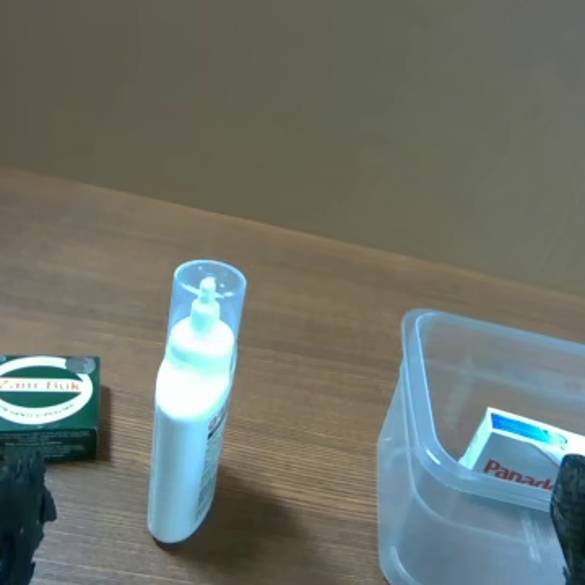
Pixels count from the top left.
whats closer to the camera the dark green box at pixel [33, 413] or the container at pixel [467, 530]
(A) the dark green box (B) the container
(B)
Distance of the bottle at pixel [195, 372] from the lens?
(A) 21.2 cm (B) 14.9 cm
(A)
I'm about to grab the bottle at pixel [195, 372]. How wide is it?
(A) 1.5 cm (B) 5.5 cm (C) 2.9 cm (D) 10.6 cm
(C)
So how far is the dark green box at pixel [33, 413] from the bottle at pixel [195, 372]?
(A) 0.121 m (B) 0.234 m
(A)
